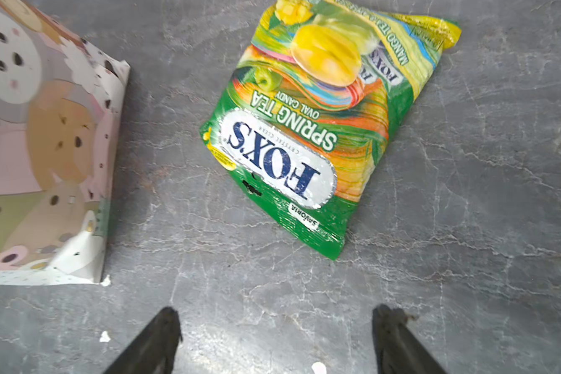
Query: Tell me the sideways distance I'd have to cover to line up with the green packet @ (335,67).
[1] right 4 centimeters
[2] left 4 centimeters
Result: [1]
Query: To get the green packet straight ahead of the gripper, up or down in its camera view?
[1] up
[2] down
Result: [1]
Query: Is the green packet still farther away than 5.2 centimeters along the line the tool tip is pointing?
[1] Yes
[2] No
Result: [1]
